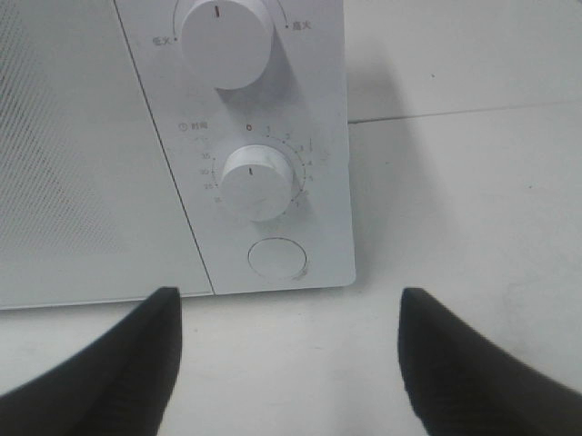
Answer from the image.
The timer knob seen at (256,180) is at a depth of 22.0 cm.
The spot at pixel (540,55) is farther from the camera than the spot at pixel (99,21) by 38.8 cm.
The spot at pixel (34,113) and the spot at pixel (394,55) differ in depth, and the closer of them is the spot at pixel (34,113).
